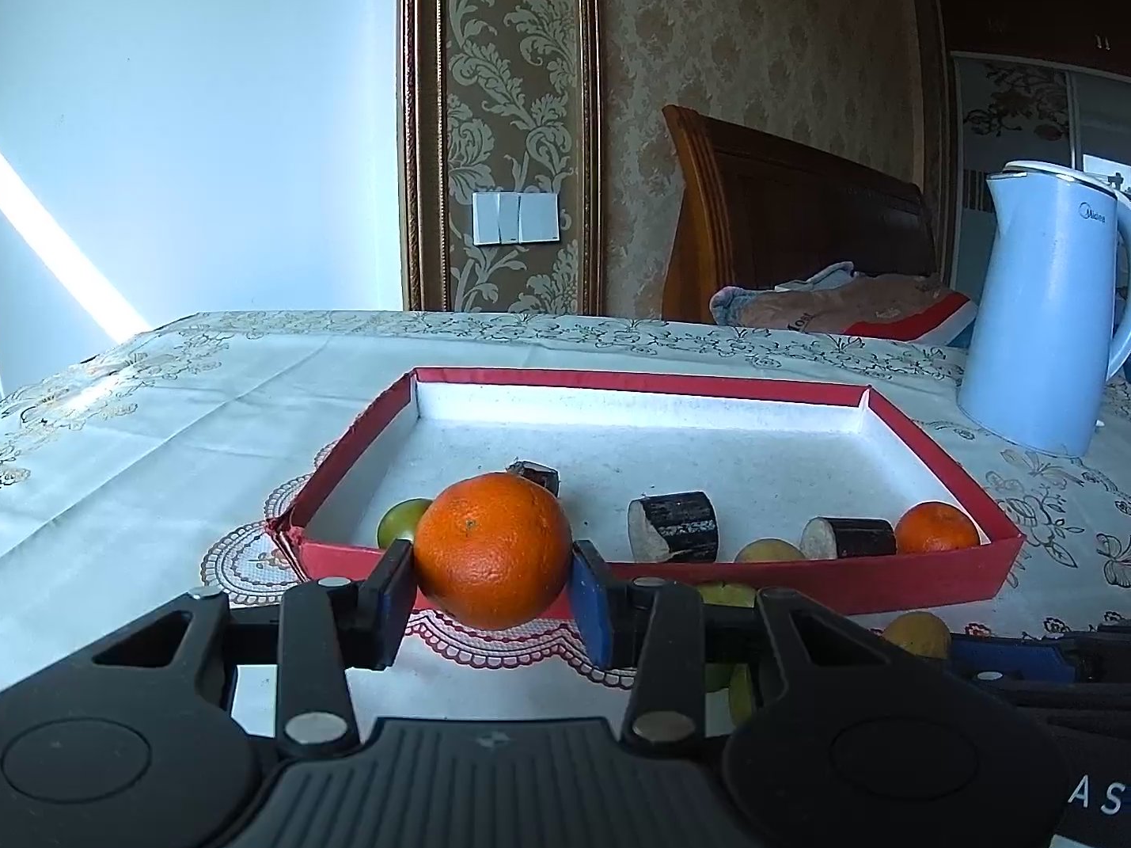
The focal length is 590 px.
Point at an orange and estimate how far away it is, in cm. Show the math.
Location: (495, 536)
Edge pixels: (417, 566), (571, 536)
Apparent span = √((571 − 417)² + (566 − 536)²) = 157 px
Physical span ≈ 4.0 cm
Distance = focal length × physical span ÷ apparent span = 590 × 4.0 ÷ 157 = 15.0 cm
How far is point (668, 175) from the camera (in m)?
1.225
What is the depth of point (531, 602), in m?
0.140
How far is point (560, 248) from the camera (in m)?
1.073
